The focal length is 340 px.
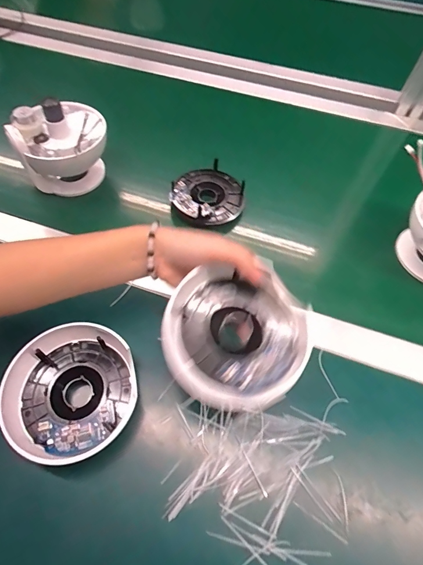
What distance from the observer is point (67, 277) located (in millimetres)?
304

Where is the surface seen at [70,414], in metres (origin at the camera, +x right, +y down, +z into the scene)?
(-0.131, 0.121, 0.319)

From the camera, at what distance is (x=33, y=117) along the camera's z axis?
40.8cm

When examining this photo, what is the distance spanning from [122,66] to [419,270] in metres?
0.619

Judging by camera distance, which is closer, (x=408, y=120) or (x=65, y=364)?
(x=65, y=364)

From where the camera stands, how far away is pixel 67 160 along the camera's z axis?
0.405 m

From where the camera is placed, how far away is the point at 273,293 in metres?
0.307

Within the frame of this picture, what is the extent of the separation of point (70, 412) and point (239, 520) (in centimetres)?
17.4

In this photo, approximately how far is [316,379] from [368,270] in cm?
59.6

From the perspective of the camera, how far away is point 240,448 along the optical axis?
12.71 inches

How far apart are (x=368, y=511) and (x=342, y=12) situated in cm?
139.1

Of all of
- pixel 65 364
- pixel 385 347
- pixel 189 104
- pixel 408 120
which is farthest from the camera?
pixel 189 104

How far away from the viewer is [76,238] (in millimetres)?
302

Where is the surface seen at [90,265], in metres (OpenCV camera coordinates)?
(-0.109, -0.016, 0.304)

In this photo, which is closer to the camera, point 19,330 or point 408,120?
point 19,330

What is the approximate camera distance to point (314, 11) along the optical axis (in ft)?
3.710

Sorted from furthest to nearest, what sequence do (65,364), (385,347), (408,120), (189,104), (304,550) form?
(189,104) > (408,120) > (385,347) > (65,364) > (304,550)

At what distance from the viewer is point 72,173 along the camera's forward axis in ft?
1.460

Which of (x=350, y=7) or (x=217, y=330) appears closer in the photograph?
(x=217, y=330)

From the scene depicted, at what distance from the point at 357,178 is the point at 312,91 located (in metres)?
0.222

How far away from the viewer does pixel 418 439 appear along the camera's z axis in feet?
1.156

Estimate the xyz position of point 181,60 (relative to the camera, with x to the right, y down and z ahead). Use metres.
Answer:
(-0.062, -0.458, 0.682)

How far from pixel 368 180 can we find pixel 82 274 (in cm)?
70.0
